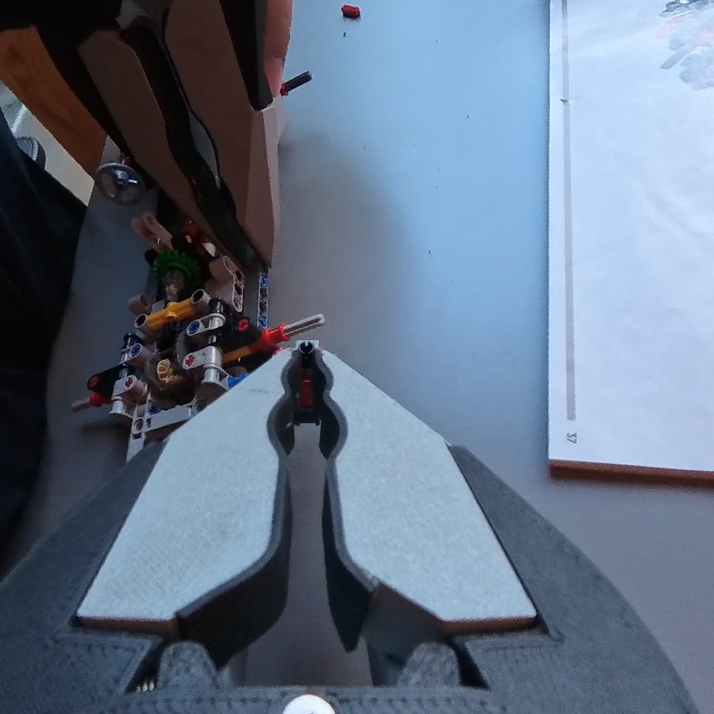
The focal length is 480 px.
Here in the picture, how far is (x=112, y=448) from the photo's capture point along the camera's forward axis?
0.21 m

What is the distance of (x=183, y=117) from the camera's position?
197mm

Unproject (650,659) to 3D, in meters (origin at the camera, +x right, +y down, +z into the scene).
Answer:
(0.036, 0.039, 0.061)

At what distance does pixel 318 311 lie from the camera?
0.696 ft

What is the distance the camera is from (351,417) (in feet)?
0.34

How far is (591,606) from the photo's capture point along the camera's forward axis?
67 mm

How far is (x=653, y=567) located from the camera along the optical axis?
0.429 feet

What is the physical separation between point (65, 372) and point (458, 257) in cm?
20.9

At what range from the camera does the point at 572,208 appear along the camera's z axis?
0.20m

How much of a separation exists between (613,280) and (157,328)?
0.579ft

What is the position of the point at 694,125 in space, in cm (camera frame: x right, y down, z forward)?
(12.1, -8.2, 19.9)

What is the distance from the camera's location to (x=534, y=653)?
0.197 ft

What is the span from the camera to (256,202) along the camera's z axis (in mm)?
197

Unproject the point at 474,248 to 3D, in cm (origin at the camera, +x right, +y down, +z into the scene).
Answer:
(4.5, -4.2, 20.4)
